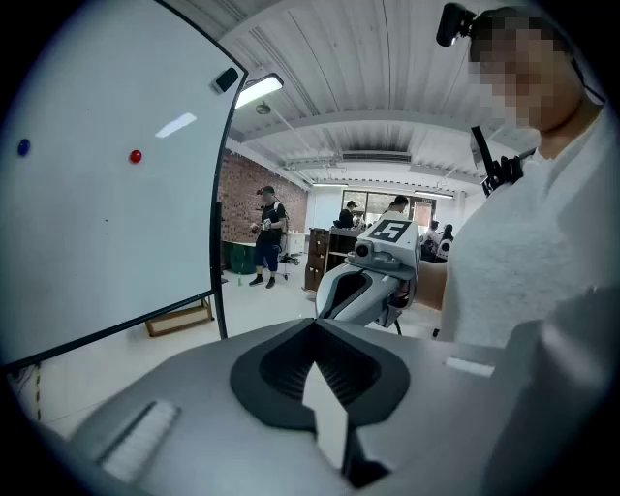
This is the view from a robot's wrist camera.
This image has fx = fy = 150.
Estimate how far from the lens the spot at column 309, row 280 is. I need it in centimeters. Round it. approximately 194 cm
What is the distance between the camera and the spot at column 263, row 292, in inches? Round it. approximately 85 in
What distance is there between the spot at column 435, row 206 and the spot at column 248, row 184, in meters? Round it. approximately 5.35 m
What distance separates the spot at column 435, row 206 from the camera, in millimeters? approximately 3689 mm
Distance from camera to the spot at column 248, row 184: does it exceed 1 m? yes
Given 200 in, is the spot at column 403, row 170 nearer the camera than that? yes
